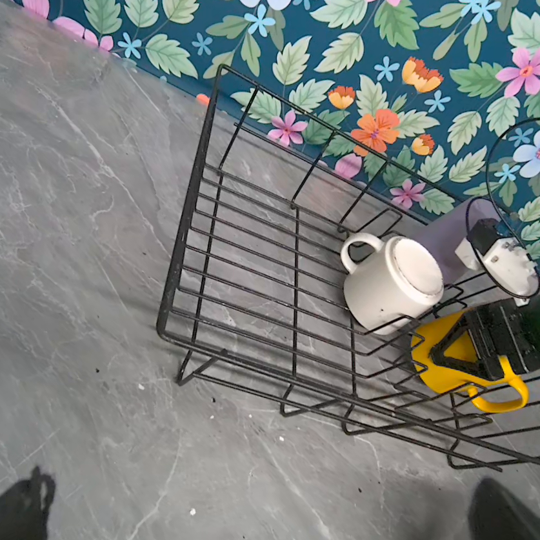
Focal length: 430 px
**Guess how far the dish rack is from the lens.**
19 inches.

**Can I get the width of the white mug?**
4 inches.

**How far is the white mug from where the picture was taken?**
18 inches.

